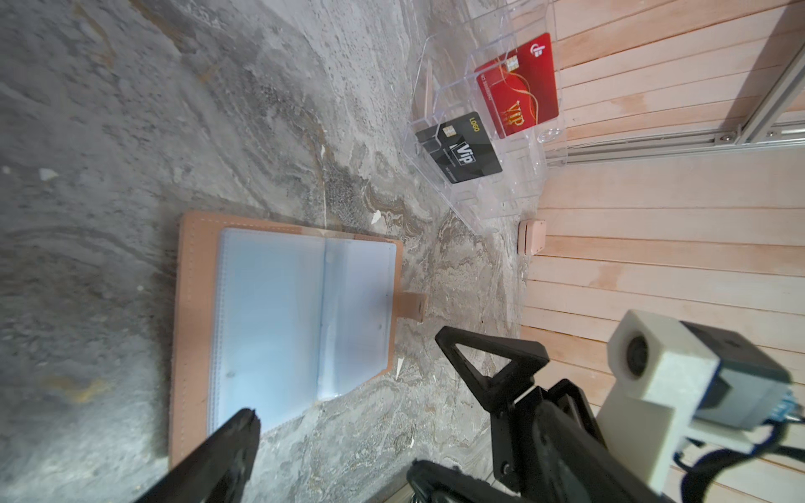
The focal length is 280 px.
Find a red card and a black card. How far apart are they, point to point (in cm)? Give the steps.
Red card: pixel (518, 86), depth ≈ 23.2 cm
Black card: pixel (457, 142), depth ≈ 24.5 cm
Offset across the image ≈ 6.1 cm
Depth offset = 24.5 − 23.2 = 1.3 cm
Straight-line distance = √(offset across the image² + depth offset²) = √(6.1² + 1.3²) = 6.2 cm
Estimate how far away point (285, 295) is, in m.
0.142
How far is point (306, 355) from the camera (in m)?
0.155
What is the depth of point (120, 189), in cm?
10.0
